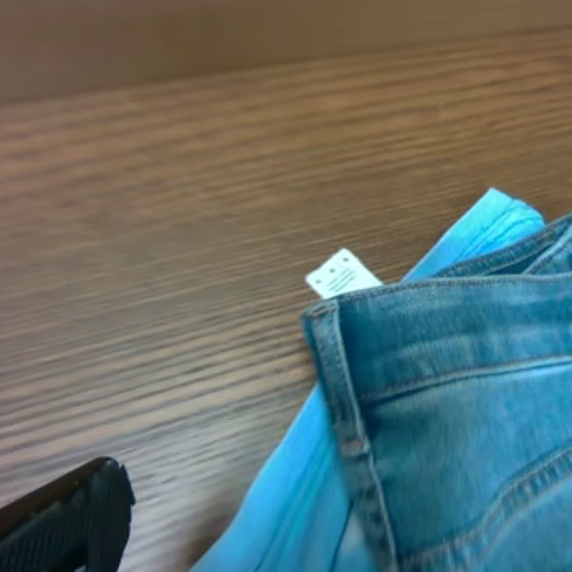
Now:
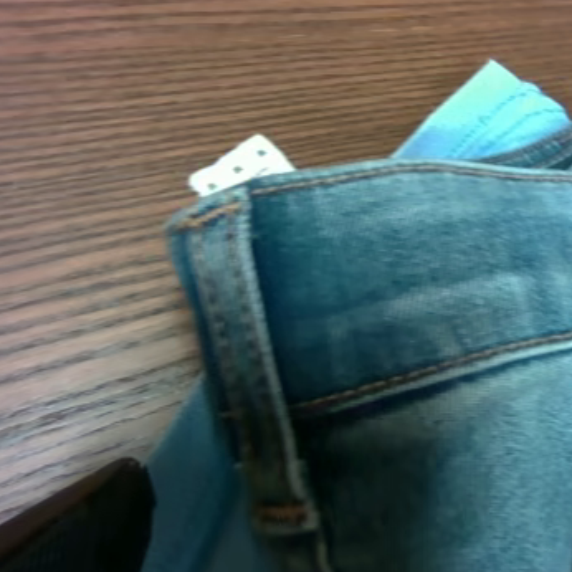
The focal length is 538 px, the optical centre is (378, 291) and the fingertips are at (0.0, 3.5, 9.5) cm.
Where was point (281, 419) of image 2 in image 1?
[353, 401]
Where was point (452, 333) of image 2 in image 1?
[429, 364]
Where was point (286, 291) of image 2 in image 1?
[355, 345]
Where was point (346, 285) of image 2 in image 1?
[381, 342]
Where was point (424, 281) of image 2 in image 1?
[417, 340]
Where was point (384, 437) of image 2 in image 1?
[397, 410]
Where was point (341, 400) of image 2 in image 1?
[379, 394]
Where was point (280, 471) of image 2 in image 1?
[352, 425]
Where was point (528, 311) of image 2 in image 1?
[471, 353]
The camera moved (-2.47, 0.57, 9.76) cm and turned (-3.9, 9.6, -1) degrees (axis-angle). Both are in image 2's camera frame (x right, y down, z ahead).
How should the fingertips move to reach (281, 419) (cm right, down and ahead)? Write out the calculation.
Match in image 1: (353, 401)
Lens distortion: small
Corrected for the turn = (353, 401) rotated by (3.9, -9.6, 1) degrees = (260, 364)
Disparity in y = 364 - 419 = -55 px
Pixels from centre = 364 - 291 = 73 px
Depth = (focal length × move down - pixels from centre × move ahead) / disparity = (538 × 0.57 - 73 × 9.76) / (-55) = (306.66 - 712.48) / (-55) = -405.82 / (-55) = 7.4 cm
Right of the camera = (x - centre x) × depth / focal length = (281 - 378) × 7.4 / 538 = -1.3 cm
Down from the camera = (y - centre y) × depth / focal length = (419 - 291) × 7.4 / 538 = 1.8 cm
Offset = (right, down, depth) - fingertips = (-1.3, 1.8, 7.4) - (0.0, 3.5, 9.5) = (-1.3, -1.7, -2.1) cm
Between the fingers? no
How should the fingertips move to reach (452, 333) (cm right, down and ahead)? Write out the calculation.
Match in image 1: (429, 364)
Lens distortion: small
Corrected for the turn = (429, 364) rotated by (3.9, -9.6, 1) degrees = (338, 327)
Disparity in x = 338 - 452 = -114 px
Pixels from centre = 338 - 378 = -40 px
Depth = (focal length × move right - pixels from centre × move ahead) / disparity = (538 × (-2.47) - (-40) × 9.76) / (-114) = (-1328.86 - (-390.4)) / (-114) = -938.46 / (-114) = 8.2 cm
Right of the camera = (x - centre x) × depth / focal length = (452 - 378) × 8.2 / 538 = 1.1 cm
Down from the camera = (y - centre y) × depth / focal length = (333 - 291) × 8.2 / 538 = 0.6 cm
Offset = (right, down, depth) - fingertips = (1.1, 0.6, 8.2) - (0.0, 3.5, 9.5) = (1.1, -2.9, -1.3) cm
Between the fingers? no
